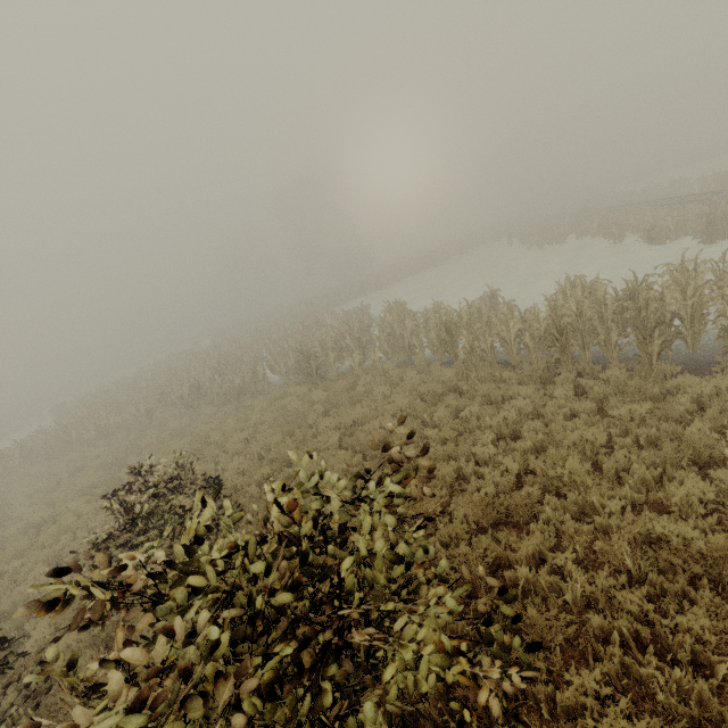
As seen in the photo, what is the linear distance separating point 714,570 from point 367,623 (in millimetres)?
4115

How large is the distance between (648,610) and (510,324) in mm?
8127

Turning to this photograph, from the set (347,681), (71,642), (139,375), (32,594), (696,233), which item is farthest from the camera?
(139,375)

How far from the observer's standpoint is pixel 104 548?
5.35m

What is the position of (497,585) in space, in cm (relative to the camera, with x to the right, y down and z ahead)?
(109, 181, 298)

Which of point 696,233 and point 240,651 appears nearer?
point 240,651

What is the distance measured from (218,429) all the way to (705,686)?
48.7ft

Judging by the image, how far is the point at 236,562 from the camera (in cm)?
256

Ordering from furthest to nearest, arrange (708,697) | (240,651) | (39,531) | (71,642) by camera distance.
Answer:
(39,531) > (71,642) > (708,697) > (240,651)

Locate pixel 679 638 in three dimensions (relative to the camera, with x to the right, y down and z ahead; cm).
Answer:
(320, 279, 369)

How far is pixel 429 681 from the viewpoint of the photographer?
3.06 meters

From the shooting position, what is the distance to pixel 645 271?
1638cm

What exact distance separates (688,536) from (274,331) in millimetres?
29983

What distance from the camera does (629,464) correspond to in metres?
6.15

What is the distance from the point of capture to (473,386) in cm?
1054

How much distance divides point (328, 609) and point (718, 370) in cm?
877

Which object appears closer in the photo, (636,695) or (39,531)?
(636,695)

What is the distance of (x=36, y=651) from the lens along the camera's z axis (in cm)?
689

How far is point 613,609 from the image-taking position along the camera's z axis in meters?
4.21

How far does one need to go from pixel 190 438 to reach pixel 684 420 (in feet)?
52.2

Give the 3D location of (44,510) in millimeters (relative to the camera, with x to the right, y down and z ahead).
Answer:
(-11738, 5377, 13391)

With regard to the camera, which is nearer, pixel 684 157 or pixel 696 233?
pixel 696 233
